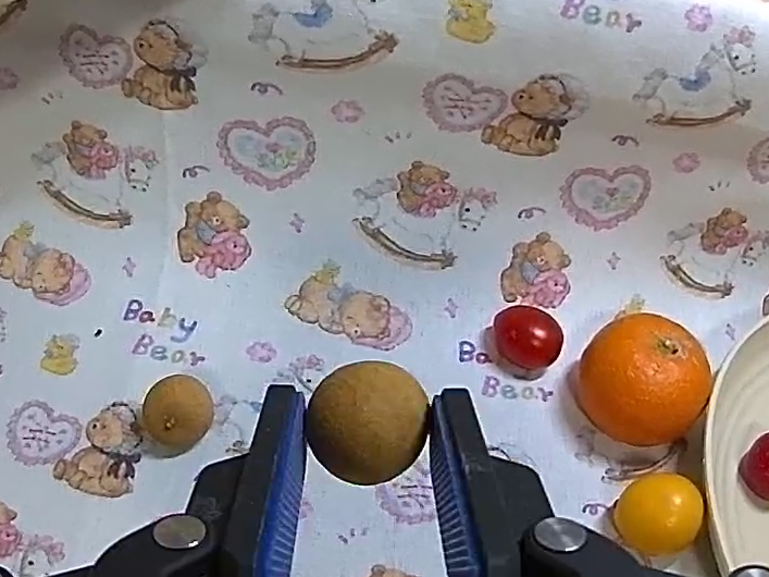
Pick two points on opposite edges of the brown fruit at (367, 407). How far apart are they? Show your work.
Physical span ≈ 2.3 cm
Edge pixels: (367, 360), (367, 485)
Span in pixels = 485 − 360 = 125 px
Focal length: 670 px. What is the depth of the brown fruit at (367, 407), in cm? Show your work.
Depth = focal length × physical span / span in pixels = 670 × 2.3 / 125 = 12.3 cm
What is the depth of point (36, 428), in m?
0.21
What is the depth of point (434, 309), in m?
0.27
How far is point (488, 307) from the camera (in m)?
0.27
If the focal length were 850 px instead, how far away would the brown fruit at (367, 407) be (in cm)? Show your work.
Depth = focal length × physical span / span in pixels = 850 × 2.3 / 125 = 15.6 cm
